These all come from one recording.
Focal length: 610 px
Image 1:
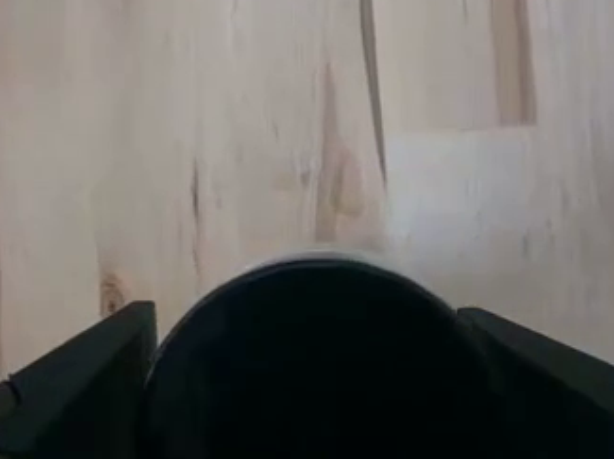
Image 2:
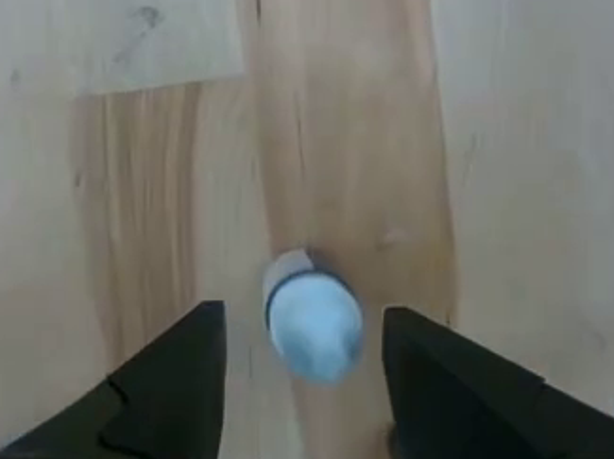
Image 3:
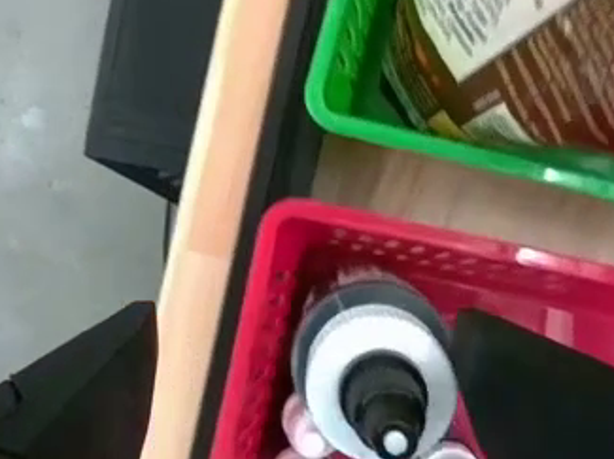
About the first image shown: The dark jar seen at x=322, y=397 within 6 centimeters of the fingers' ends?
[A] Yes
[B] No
[A] Yes
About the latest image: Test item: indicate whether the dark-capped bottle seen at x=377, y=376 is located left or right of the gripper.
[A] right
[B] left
[A] right
